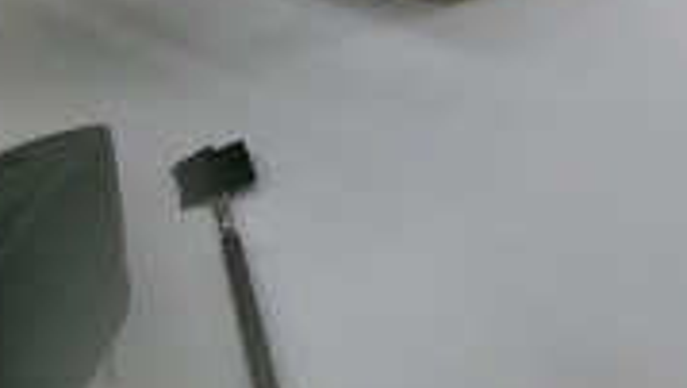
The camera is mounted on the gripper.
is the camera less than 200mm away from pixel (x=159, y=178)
No.
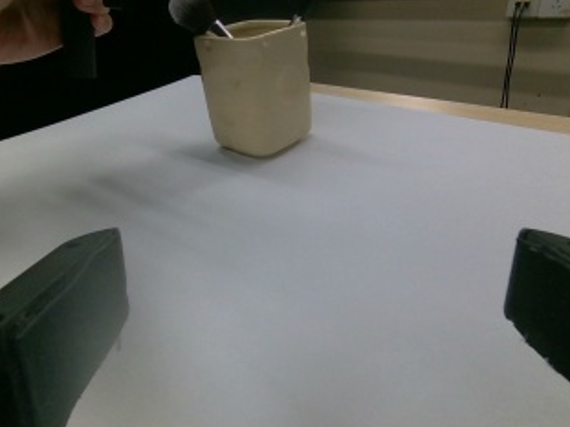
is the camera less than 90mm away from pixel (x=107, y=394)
No.
